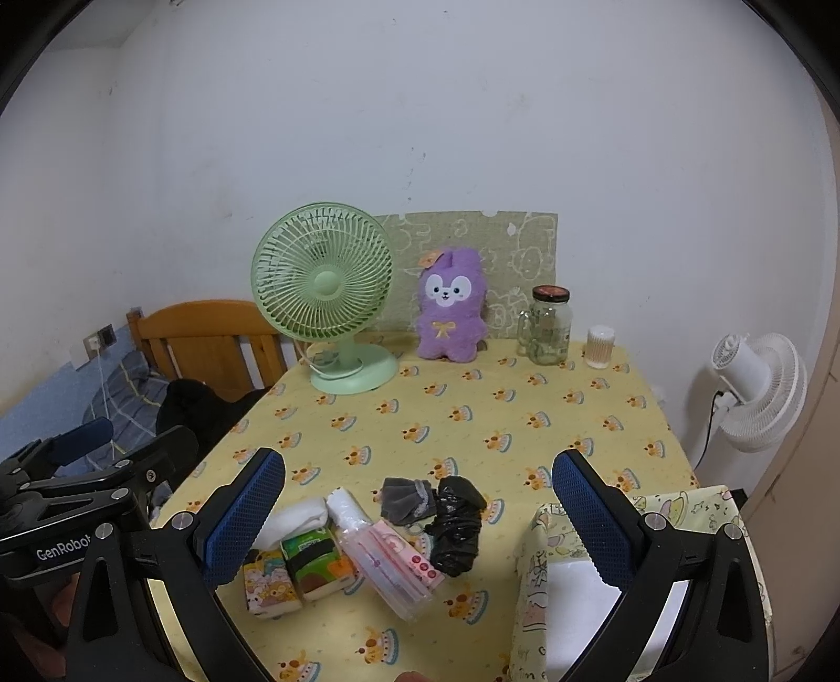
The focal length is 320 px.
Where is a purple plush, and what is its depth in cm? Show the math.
Position in the image: (453, 285)
Edge pixels: (452, 249), (452, 360)
Apparent size = 360 - 249 = 111 px
Real size ~ 22.1 cm
Depth = focal length * real size / apparent size = 320 * 22.1 / 111 = 63.7 cm
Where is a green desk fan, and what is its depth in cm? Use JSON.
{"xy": [322, 266], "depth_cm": 41.4}
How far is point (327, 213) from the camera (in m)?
0.397
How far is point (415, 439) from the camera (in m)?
0.438
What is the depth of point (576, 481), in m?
0.090
